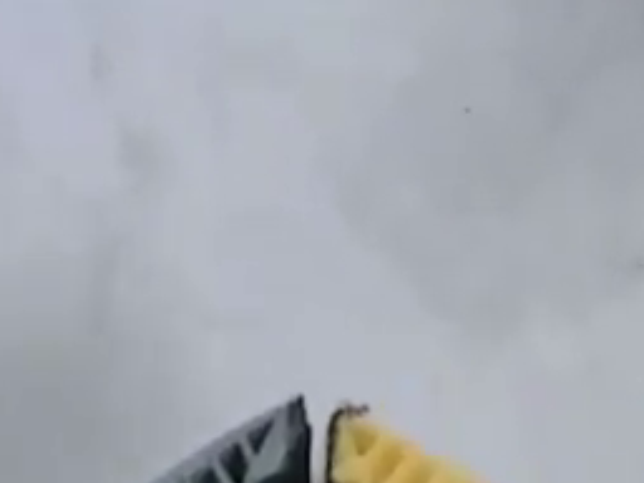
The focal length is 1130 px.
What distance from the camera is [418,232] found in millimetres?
184

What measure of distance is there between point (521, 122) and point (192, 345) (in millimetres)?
65

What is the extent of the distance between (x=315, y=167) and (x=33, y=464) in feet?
0.213

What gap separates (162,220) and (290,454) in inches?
2.88

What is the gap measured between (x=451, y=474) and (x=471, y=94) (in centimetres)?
8.5

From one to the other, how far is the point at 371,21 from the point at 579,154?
0.042 m

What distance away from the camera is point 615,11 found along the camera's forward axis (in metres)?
0.189

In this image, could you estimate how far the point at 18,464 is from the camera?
0.182 meters

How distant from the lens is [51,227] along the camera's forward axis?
7.48 inches

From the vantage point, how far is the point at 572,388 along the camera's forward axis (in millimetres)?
176

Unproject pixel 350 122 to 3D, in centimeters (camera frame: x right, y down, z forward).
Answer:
(0.5, -2.0, 18.9)

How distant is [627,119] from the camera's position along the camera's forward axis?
0.606 feet

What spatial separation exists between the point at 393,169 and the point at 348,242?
14mm

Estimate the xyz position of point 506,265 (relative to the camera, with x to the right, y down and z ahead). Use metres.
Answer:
(0.030, 0.004, 0.181)

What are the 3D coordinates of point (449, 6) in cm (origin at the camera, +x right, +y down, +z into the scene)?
(2.2, -4.0, 19.2)

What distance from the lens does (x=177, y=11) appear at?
19.7cm

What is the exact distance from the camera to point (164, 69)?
0.195 metres

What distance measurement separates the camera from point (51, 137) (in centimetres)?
19.4
